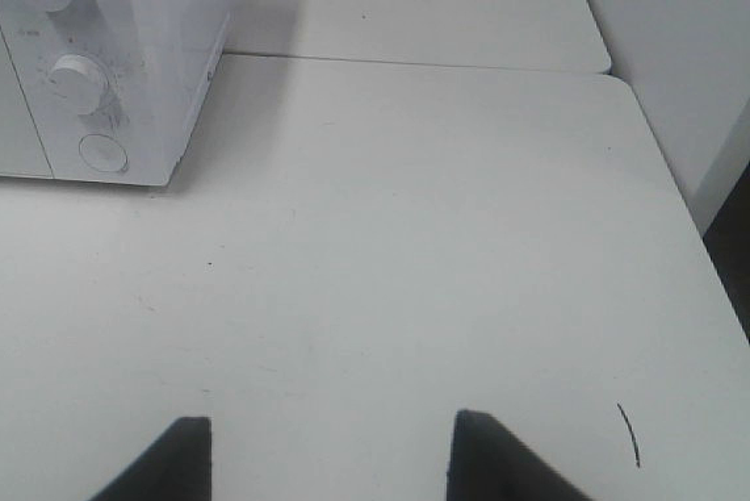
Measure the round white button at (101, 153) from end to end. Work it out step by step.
Actual size ~ 3.5 cm
Endpoints: (80, 153), (125, 153)
Apparent size = 125 - 80 = 45 px
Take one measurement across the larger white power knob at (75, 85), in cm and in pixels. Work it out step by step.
Actual size ~ 3.4 cm
Endpoints: (61, 100), (96, 65)
Apparent size = sqrt((96 - 61)**2 + (100 - 65)**2) = 49 px
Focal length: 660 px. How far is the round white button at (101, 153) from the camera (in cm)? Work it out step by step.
Depth = focal length * actual size / apparent size = 660 * 3.5 / 45 = 51.3 cm
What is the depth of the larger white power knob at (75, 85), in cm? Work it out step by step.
Depth = focal length * actual size / apparent size = 660 * 3.4 / 49 = 45.8 cm
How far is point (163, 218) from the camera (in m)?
0.527
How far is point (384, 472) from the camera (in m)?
0.390
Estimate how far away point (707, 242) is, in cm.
55.8
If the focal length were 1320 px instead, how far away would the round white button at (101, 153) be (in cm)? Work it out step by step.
Depth = focal length * actual size / apparent size = 1320 * 3.5 / 45 = 102.7 cm
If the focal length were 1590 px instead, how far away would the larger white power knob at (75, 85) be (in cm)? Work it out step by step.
Depth = focal length * actual size / apparent size = 1590 * 3.4 / 49 = 110.3 cm
